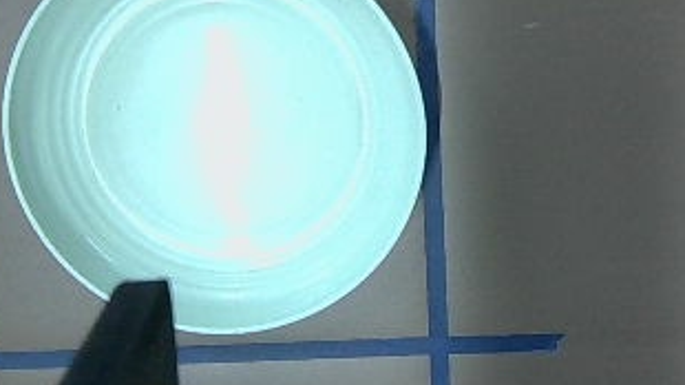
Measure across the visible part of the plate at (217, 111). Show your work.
Physical size ~ 19.9 cm
Edges: (18, 43), (411, 207)
Size in the image = sqrt((411 - 18)**2 + (207 - 43)**2) = 426 px
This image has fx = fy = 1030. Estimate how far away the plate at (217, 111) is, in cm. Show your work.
Depth = focal length * physical size / size in the image = 1030 * 19.9 / 426 = 48.1 cm
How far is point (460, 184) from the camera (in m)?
0.510
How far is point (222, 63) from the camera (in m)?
0.496
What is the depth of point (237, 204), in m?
0.509
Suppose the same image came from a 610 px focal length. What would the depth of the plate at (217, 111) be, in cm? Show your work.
Depth = focal length * physical size / size in the image = 610 * 19.9 / 426 = 28.5 cm
